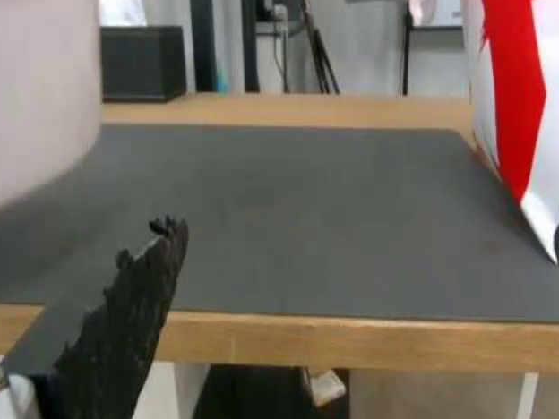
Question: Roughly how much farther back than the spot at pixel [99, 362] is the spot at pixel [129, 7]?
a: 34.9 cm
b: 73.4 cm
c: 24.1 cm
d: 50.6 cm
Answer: b

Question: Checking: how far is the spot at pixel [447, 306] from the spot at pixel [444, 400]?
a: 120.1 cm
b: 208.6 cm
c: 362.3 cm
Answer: a

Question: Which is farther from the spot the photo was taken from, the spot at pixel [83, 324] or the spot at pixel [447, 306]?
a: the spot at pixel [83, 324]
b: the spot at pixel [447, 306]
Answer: b

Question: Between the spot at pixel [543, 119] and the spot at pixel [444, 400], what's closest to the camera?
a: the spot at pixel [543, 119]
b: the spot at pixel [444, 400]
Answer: a

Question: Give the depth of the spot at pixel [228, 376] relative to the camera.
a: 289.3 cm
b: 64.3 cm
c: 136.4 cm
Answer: c

